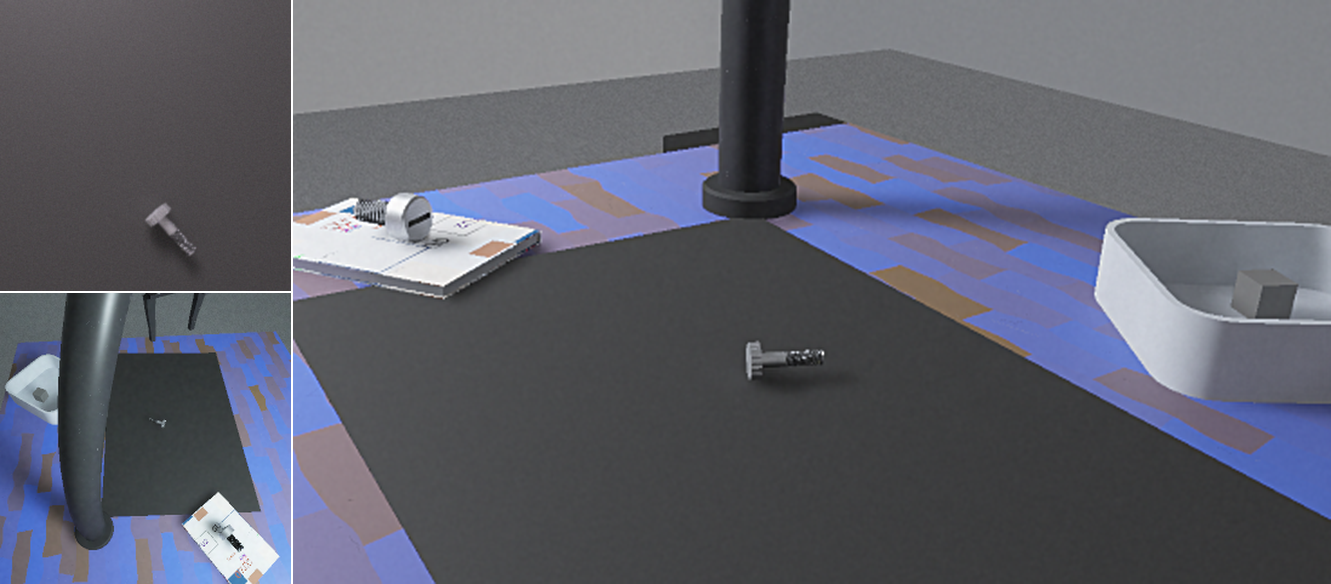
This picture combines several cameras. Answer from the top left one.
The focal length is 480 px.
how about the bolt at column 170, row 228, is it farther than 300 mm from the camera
yes
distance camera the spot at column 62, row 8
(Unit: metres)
0.428
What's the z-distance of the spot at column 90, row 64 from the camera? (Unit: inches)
16.8
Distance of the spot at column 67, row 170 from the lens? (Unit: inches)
16.7
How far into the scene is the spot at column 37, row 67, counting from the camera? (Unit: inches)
16.8
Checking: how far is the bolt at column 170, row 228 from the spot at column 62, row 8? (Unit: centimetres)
21.0
